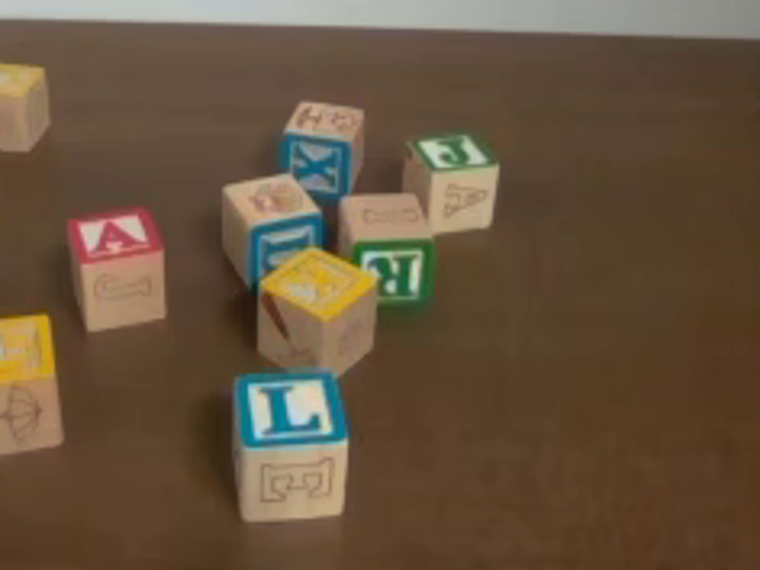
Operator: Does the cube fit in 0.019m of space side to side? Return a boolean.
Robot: false
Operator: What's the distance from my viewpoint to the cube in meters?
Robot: about 0.370m
